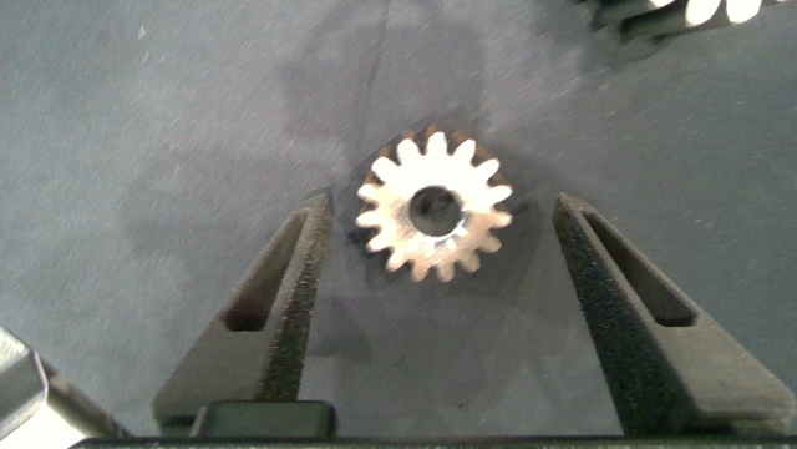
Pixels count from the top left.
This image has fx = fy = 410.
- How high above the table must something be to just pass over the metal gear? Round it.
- Roughly 1 inch.
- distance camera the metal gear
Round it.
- Roughly 4 inches.
